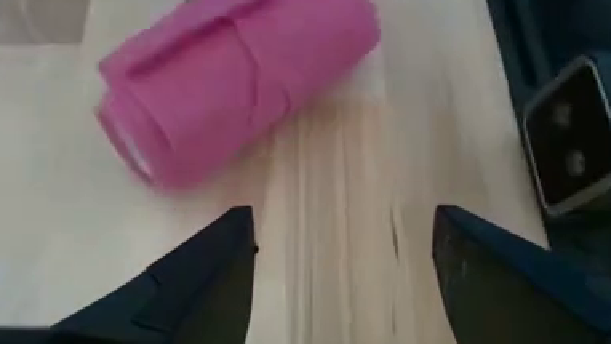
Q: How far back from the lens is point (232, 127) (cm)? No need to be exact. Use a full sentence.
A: Point (232, 127) has a depth from the camera of 18cm.
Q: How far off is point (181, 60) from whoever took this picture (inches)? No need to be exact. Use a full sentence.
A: Point (181, 60) is at a depth of 7in.
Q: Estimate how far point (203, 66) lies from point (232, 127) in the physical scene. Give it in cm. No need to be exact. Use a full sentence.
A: A straight line from point (232, 127) to point (203, 66) would be 2cm long.
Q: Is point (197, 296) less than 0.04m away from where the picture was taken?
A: no
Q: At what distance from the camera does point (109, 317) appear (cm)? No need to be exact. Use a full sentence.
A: The z-distance from the camera to point (109, 317) is 6cm.
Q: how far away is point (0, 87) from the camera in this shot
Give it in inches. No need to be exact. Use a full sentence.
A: From where the picture was taken, point (0, 87) is about 9in away.
